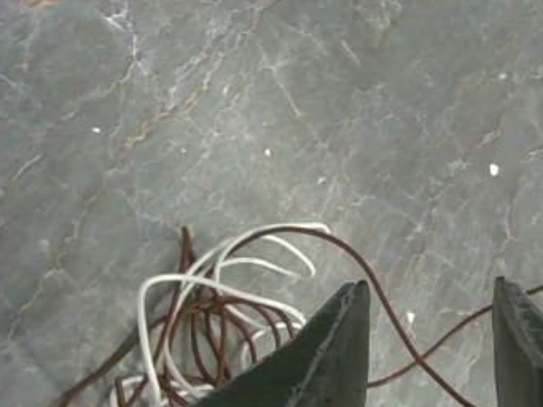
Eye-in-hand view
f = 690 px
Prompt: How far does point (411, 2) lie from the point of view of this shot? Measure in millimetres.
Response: approx. 327 millimetres

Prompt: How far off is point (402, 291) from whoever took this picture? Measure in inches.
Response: approx. 11.8 inches

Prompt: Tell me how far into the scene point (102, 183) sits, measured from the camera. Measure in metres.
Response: approx. 0.237 metres

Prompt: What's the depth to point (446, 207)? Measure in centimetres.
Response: approx. 32.2 centimetres

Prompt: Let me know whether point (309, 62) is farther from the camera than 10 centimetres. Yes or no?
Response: yes

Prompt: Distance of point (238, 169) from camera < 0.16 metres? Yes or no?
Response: no

